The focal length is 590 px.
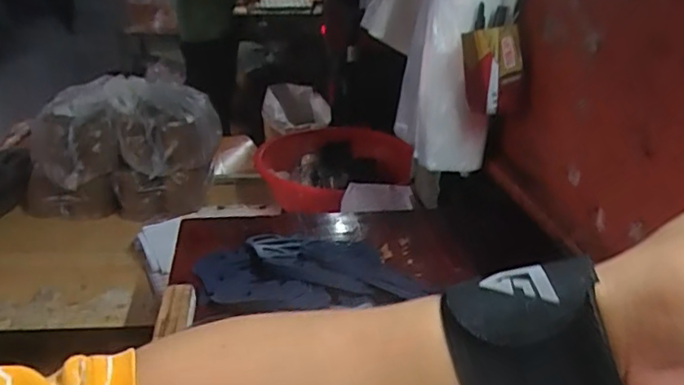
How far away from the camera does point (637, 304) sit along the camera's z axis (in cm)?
18.6

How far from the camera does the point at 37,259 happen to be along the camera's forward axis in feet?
3.988

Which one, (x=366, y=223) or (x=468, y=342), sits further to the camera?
(x=366, y=223)

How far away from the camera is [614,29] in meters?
0.584

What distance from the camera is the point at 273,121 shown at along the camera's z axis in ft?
8.810

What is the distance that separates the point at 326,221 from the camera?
91.9cm

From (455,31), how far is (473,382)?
0.643m

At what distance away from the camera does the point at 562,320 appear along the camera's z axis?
0.640ft

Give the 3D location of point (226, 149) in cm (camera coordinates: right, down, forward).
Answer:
(-45.7, -17.0, 233.2)

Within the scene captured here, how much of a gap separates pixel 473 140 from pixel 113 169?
2.917 feet

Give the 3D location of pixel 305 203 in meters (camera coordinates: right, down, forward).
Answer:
(-0.080, 0.024, 1.296)

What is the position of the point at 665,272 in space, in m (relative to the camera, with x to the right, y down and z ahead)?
(0.101, 0.025, 0.184)

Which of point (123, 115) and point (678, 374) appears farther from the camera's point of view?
point (123, 115)

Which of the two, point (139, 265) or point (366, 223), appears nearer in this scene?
point (366, 223)

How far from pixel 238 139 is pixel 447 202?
57.39 inches

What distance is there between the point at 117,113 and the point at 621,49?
3.295 feet

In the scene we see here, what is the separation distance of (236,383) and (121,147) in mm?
1174

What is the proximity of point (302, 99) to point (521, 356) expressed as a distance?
9.139ft

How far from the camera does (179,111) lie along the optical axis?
1345 mm

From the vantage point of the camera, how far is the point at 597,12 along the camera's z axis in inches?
23.95

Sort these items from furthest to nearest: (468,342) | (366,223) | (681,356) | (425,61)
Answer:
(366,223)
(425,61)
(468,342)
(681,356)

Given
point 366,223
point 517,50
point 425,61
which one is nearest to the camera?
point 517,50

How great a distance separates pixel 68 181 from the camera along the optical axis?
50.22 inches
